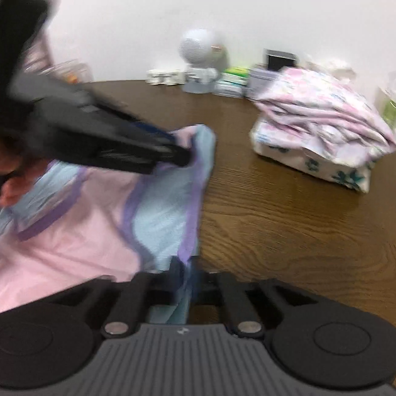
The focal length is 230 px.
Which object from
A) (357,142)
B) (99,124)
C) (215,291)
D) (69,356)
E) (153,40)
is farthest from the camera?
(153,40)

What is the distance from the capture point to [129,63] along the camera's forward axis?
0.521 metres

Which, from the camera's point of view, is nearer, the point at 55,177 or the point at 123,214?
the point at 123,214

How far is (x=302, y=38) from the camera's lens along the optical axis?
0.312 m

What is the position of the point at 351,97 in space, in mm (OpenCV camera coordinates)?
(167, -110, 186)

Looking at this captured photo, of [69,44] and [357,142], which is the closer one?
[357,142]

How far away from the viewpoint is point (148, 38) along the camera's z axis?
0.445 meters

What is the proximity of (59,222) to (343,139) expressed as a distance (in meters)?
0.293

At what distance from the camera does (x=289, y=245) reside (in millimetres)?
181

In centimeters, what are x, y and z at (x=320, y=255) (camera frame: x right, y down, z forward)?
(10.7, 4.8, 17.1)

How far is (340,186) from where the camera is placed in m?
0.225

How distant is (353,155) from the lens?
0.544ft

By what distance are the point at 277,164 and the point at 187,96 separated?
0.251 meters

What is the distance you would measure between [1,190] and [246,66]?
464 millimetres

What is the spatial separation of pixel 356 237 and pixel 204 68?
39.7 cm

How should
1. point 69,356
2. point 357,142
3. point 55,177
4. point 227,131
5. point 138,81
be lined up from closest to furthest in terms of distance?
1. point 69,356
2. point 357,142
3. point 55,177
4. point 227,131
5. point 138,81

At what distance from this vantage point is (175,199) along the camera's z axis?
22.1 centimetres

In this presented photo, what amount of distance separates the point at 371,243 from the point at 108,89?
2.030 ft

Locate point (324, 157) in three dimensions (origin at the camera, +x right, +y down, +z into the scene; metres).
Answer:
(0.109, -0.036, 0.172)

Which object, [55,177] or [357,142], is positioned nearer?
[357,142]

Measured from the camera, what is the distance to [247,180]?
238 mm

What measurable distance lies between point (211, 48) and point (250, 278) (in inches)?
15.62

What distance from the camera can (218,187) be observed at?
23.2 cm
